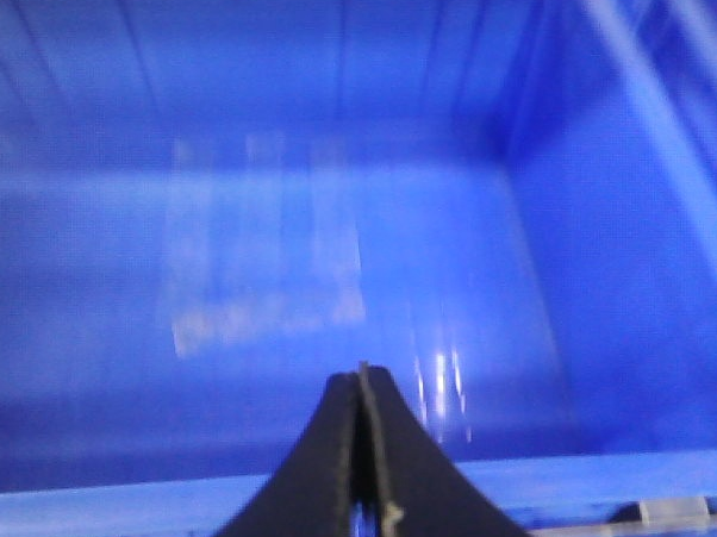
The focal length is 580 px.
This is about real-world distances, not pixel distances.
measured distance point (188, 250) to point (451, 379) ... 7.8 inches
measured distance point (594, 13) to point (455, 266) ... 7.0 inches
measured distance point (711, 373) to point (50, 69) ... 16.4 inches
point (461, 269) depth value ... 16.2 inches
larger camera distance point (711, 373) or point (451, 379) ... Point (451, 379)
point (188, 250) depth from viewpoint ... 15.9 inches
farther one between point (455, 266) and point (594, 13) ... Point (455, 266)
camera range to point (50, 69) ... 15.2 inches
